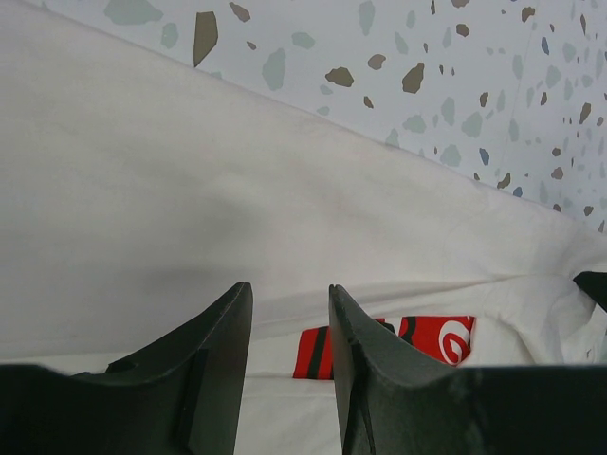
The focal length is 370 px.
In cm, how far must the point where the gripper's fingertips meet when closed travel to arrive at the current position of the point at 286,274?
6.3

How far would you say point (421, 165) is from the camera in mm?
254

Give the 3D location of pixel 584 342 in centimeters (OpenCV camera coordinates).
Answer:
(31.0, 12.6, 41.2)

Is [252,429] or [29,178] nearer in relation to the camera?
[29,178]

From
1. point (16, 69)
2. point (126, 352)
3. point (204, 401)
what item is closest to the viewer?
point (204, 401)

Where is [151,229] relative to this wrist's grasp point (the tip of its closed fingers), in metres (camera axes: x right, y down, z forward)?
(-0.066, -0.025, 0.024)

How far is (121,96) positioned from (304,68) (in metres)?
0.094

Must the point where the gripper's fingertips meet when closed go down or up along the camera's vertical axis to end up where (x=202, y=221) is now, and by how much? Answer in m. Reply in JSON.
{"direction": "up", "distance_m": 0.029}

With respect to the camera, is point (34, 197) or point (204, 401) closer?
point (204, 401)

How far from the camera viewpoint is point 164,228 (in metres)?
0.175

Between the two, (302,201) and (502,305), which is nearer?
(302,201)

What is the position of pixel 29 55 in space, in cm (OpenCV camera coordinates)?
(-10.9, -6.8, 14.2)

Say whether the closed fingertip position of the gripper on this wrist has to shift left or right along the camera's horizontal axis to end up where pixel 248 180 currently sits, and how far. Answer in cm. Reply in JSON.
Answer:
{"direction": "left", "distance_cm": 2.4}

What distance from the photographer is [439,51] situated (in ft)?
0.820

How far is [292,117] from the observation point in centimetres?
20.1

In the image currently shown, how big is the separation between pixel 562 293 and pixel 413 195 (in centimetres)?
23.4

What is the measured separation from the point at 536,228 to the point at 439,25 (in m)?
0.201

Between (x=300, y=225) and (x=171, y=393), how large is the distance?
15.7 cm

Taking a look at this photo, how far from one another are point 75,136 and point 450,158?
9.10 inches

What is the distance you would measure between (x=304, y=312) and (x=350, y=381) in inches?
5.63

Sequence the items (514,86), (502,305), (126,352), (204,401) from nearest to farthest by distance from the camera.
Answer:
(204,401), (126,352), (514,86), (502,305)

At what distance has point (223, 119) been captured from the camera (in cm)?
18.3

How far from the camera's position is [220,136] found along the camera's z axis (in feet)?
0.601

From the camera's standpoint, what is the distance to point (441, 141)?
261mm

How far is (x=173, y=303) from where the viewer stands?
0.594 ft

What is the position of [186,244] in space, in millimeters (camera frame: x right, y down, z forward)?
(-60, 7, 181)

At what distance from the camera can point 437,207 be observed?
266mm
